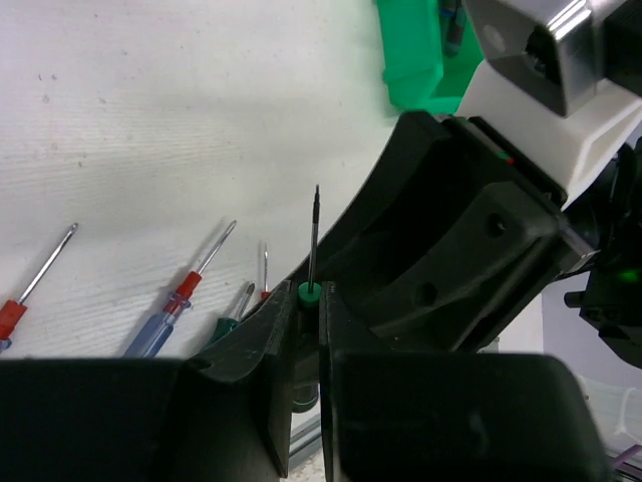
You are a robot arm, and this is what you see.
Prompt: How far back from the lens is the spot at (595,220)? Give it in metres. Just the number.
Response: 0.166

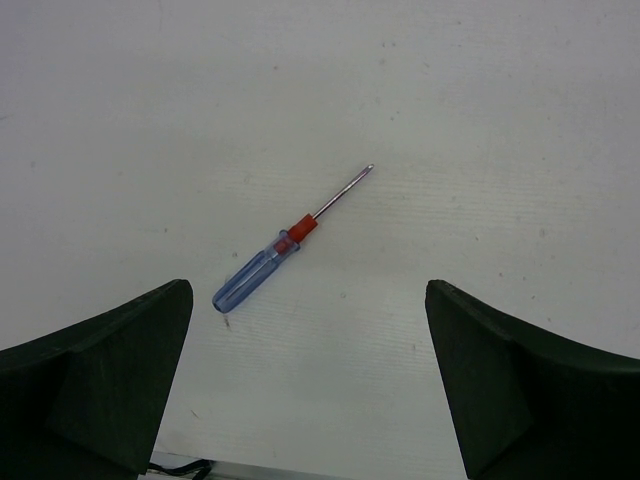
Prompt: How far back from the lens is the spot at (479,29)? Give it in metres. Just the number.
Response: 0.293

